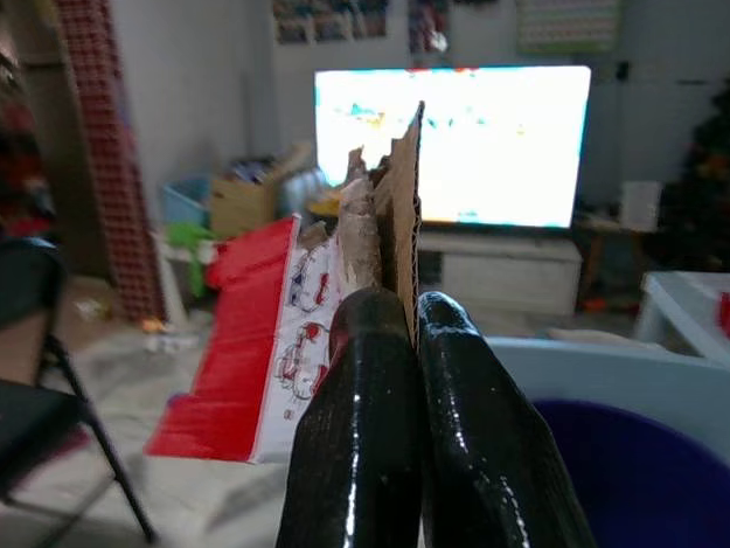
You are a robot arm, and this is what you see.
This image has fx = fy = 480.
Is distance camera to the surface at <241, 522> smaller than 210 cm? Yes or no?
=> yes
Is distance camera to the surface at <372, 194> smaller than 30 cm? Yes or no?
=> yes
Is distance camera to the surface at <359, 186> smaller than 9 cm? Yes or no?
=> no
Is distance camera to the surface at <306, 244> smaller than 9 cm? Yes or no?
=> no
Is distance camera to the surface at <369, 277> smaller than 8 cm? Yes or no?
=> no
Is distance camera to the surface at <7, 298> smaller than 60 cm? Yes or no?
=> no
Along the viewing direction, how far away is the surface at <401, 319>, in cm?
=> 8.1 cm
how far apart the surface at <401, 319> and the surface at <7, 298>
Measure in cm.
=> 98.1 cm
